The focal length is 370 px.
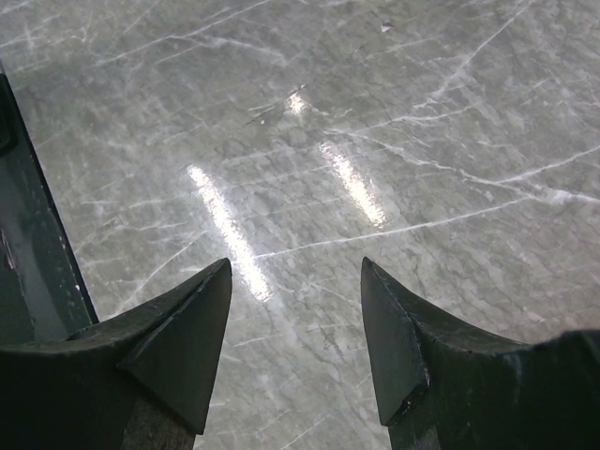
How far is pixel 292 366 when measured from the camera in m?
0.33

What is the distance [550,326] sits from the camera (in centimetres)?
29.1

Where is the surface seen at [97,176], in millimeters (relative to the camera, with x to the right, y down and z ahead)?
(-240, -53, 419)

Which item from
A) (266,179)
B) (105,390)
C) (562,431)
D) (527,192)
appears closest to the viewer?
(562,431)

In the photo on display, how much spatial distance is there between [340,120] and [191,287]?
0.957 feet

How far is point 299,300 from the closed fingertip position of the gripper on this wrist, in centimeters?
19.6

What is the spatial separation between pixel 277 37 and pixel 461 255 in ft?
0.98

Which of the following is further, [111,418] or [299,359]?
[299,359]

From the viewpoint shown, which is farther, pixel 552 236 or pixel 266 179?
pixel 266 179

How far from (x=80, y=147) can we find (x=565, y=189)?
509mm

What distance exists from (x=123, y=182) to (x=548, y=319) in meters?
0.43

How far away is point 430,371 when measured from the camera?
0.06 metres

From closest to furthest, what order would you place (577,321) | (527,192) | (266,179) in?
(577,321) < (527,192) < (266,179)

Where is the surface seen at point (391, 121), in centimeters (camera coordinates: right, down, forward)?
(8.1, -9.8, 35.6)

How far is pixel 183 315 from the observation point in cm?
9.3

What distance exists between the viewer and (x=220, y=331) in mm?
129

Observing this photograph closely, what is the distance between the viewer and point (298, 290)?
340 mm

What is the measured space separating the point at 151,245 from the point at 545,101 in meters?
0.40

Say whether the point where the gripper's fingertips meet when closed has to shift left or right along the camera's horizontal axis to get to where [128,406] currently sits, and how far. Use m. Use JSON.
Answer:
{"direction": "left", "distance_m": 0.028}

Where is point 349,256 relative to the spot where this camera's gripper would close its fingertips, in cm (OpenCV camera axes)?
(4.3, 1.2, 18.8)

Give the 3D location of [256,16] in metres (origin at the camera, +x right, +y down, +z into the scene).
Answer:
(-0.058, -0.236, 0.417)

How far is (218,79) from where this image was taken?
1.346 feet

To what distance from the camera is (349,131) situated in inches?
14.29

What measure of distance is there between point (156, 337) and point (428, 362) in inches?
2.16

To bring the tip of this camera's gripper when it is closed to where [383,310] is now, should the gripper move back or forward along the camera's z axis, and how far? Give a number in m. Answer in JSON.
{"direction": "back", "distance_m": 0.048}

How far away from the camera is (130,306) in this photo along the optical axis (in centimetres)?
37.5

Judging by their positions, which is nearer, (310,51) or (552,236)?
(552,236)
